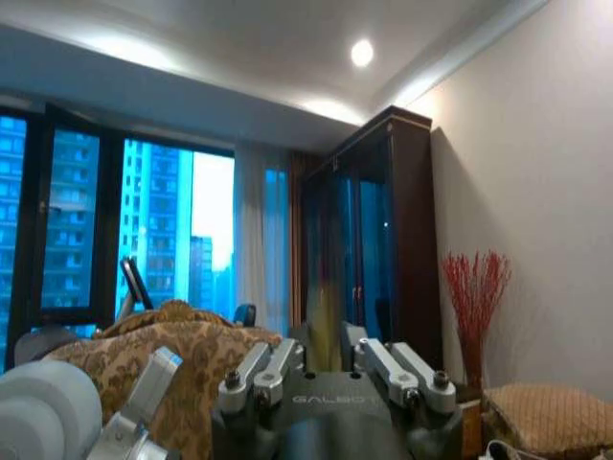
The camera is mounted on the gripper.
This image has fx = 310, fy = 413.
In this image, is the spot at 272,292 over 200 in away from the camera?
no
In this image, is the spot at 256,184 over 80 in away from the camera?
yes
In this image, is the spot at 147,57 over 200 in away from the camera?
no
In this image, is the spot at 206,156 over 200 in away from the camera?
no
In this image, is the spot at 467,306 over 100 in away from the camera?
no
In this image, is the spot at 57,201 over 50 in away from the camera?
yes
